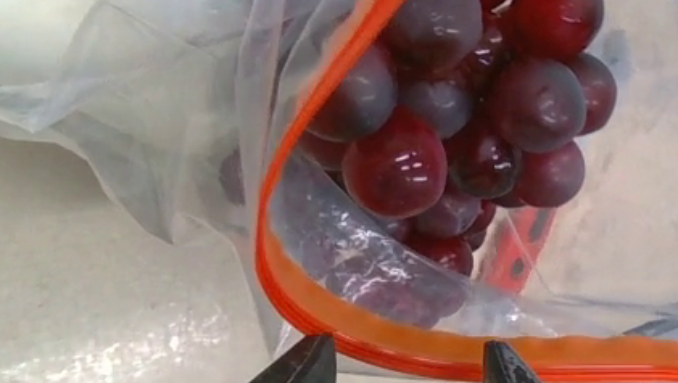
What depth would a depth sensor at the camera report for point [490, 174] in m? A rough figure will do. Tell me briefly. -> Maybe 0.15 m.
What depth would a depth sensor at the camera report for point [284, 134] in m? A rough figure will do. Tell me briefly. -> Maybe 0.11 m.
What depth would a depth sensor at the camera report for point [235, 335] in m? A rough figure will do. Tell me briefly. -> Maybe 0.33 m.
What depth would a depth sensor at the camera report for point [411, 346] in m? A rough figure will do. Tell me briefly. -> Maybe 0.15 m.
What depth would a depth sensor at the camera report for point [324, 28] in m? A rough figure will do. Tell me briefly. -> Maybe 0.11 m.
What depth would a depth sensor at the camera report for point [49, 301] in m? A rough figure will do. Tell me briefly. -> Maybe 0.28 m.
